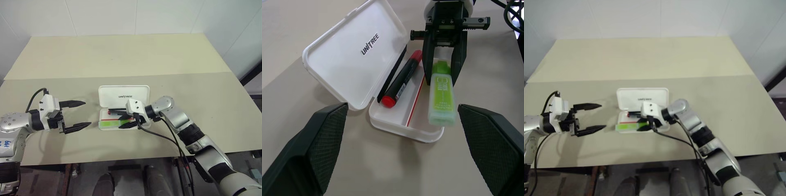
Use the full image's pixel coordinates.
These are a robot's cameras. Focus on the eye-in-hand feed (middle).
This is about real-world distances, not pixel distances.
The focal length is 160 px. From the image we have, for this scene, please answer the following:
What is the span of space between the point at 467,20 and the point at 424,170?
0.607 ft

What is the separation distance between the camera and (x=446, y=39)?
21.7 centimetres

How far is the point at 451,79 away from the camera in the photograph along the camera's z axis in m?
0.196

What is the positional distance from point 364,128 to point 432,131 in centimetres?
7.8

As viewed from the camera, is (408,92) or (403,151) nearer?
(403,151)

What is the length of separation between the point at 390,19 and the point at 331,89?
188 millimetres

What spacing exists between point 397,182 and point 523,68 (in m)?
0.245

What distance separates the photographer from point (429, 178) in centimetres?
14.6

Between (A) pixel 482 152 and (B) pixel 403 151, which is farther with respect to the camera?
(B) pixel 403 151

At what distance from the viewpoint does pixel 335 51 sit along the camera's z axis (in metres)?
0.193

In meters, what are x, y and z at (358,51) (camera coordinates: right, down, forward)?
(-0.047, -0.065, 0.221)

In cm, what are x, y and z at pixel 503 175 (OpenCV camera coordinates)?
(4.3, 3.0, 6.2)

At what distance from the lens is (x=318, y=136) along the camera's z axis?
0.063 metres

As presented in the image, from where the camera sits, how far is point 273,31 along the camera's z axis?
1.430 ft

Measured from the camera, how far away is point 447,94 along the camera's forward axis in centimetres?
16.7

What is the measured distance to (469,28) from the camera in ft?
0.669

